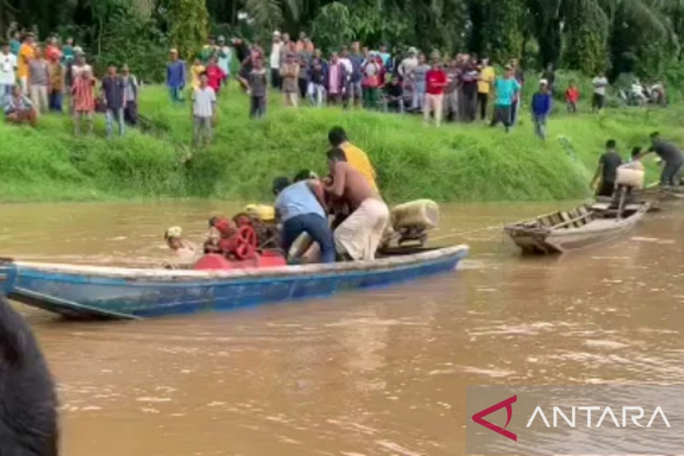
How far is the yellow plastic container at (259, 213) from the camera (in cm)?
1153.1
